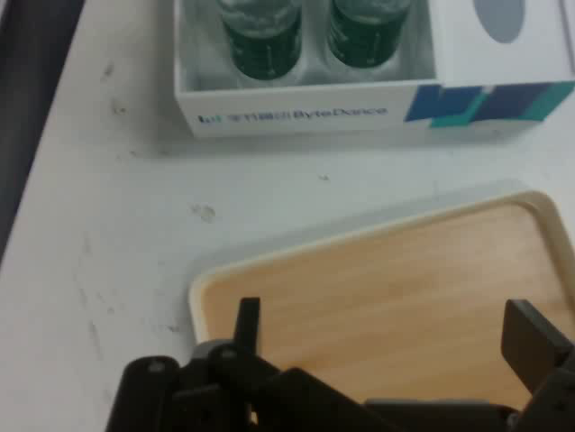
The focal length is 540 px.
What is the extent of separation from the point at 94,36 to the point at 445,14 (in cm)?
31.0

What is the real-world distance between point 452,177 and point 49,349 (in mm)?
357

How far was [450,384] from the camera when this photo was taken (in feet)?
1.376

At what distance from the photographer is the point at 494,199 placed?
0.444m

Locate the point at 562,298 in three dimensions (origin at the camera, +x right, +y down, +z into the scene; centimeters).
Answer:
(21.6, 6.5, 43.1)

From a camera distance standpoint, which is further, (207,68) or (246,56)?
(207,68)

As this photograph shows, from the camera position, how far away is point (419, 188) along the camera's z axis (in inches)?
17.98

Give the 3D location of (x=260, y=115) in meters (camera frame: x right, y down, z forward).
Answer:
(-0.022, -0.080, 0.434)

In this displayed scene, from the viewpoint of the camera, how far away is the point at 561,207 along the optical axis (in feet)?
1.475

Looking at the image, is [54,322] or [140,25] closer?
[54,322]

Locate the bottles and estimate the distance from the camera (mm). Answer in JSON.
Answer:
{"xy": [261, 36], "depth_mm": 386}

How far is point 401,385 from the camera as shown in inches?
16.56

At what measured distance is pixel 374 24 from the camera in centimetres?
38.7

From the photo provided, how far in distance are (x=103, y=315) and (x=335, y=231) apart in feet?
0.658

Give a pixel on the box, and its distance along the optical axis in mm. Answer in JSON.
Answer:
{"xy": [296, 115], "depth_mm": 436}

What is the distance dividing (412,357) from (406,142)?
0.178 meters

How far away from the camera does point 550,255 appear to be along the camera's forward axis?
1.441 feet

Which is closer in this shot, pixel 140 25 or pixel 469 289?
pixel 469 289

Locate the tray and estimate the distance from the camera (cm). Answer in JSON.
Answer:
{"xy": [396, 289], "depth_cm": 43.7}

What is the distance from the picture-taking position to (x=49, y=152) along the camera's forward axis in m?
0.479
